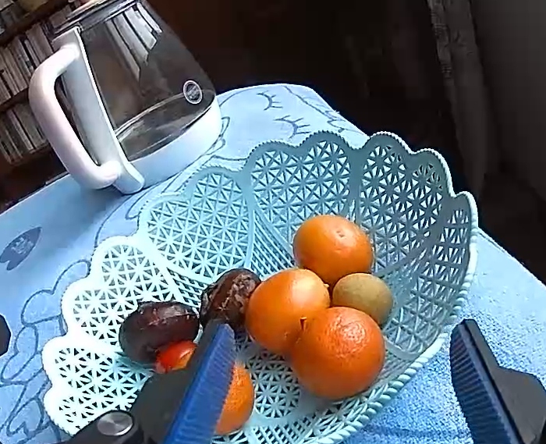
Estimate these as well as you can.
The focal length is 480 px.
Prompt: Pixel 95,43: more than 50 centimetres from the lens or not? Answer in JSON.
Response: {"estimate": false}

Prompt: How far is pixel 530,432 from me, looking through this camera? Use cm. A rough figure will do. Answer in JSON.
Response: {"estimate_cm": 7}

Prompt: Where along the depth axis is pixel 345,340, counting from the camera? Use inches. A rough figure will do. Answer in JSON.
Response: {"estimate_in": 7}

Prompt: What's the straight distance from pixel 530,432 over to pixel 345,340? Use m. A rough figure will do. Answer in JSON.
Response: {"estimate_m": 0.11}

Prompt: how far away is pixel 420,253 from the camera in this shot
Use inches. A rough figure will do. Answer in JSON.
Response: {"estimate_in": 9}

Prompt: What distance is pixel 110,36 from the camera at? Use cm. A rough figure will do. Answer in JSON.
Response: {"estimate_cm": 42}

